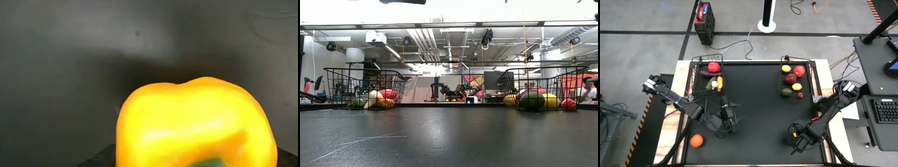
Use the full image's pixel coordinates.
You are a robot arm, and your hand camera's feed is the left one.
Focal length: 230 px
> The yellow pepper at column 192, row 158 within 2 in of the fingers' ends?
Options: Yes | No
Yes
